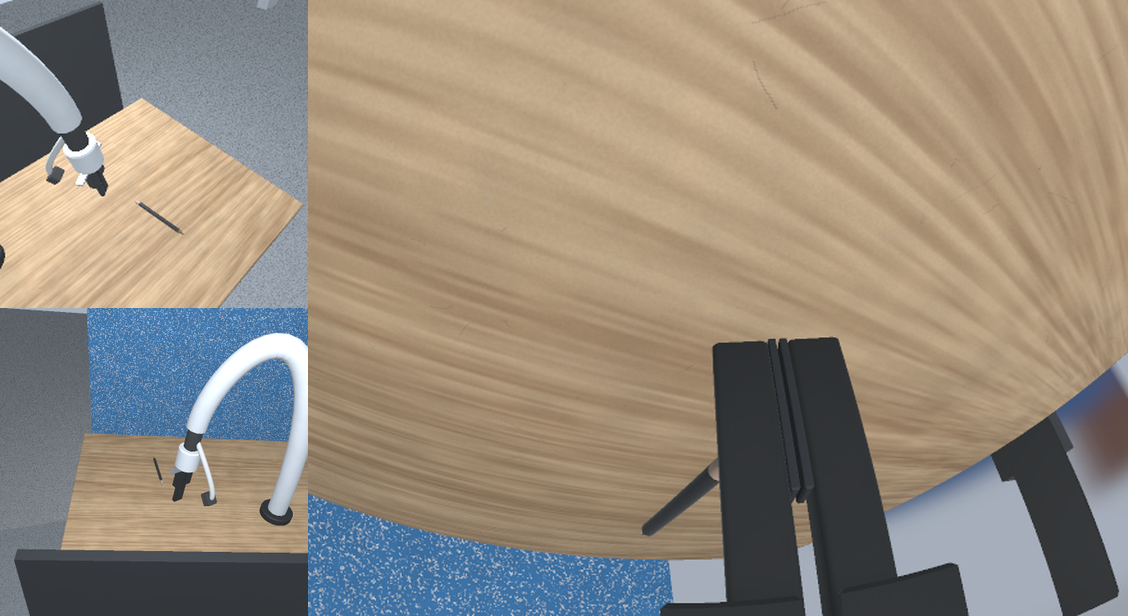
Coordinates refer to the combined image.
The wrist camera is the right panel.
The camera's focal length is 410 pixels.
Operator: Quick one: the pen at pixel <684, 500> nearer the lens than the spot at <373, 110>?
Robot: no
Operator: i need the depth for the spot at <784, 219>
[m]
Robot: 0.085 meters
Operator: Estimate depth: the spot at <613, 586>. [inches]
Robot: 22.4 inches
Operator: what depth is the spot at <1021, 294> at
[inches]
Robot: 4.7 inches
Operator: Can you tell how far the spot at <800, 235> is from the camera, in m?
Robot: 0.089 meters
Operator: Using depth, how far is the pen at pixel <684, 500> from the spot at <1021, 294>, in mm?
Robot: 175 millimeters
